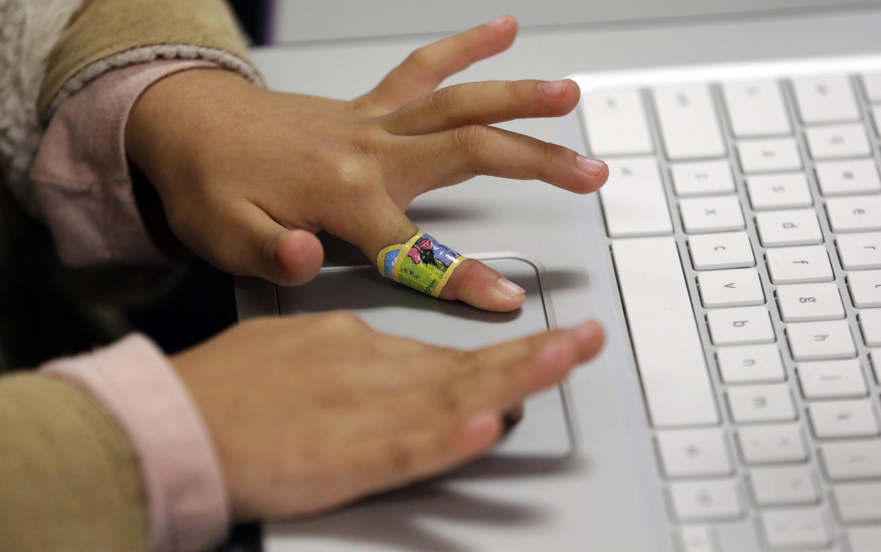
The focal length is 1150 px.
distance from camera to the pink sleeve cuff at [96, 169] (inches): 11.7
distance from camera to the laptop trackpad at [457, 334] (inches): 10.3
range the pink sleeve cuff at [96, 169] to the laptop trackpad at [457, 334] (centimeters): 10.7
